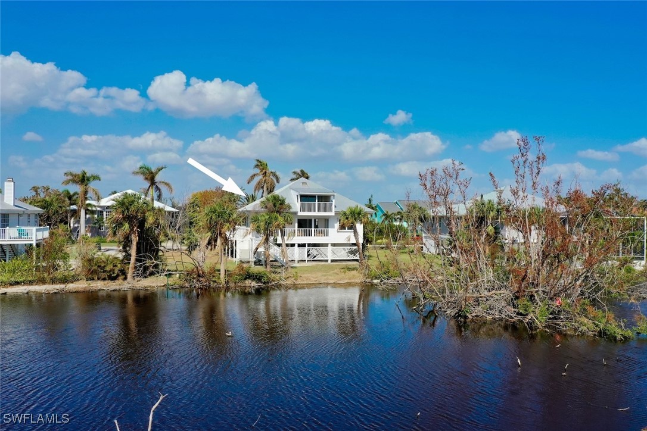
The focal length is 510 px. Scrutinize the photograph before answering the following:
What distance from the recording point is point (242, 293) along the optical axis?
31.3m

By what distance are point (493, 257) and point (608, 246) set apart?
720 centimetres

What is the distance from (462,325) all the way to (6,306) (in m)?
22.9

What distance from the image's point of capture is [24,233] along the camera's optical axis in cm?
3391

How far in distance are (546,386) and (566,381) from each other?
0.90 metres

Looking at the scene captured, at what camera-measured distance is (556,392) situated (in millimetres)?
15477

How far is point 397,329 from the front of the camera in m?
22.8

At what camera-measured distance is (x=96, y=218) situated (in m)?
57.8

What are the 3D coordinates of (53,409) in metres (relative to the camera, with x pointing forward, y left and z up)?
(14.32, 7.62, -5.48)

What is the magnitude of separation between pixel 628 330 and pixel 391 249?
1319 centimetres

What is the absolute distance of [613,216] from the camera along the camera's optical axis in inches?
995

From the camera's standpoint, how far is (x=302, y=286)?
111ft

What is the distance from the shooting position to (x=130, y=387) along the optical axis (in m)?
15.8

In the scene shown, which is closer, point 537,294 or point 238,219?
point 537,294

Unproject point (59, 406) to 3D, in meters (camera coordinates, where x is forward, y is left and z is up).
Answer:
(14.49, 7.56, -5.46)

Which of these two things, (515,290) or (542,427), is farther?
(515,290)

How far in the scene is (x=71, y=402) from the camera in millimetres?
14742

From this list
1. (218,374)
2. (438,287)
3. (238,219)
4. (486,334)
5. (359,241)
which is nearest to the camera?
(218,374)

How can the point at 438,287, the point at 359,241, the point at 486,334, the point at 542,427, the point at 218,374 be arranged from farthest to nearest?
the point at 359,241
the point at 438,287
the point at 486,334
the point at 218,374
the point at 542,427

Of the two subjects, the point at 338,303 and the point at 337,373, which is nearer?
the point at 337,373

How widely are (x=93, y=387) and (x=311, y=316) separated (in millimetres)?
11300

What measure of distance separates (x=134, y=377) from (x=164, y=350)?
2.71 meters

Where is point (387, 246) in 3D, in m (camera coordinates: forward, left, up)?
(48.16, -6.09, -2.92)
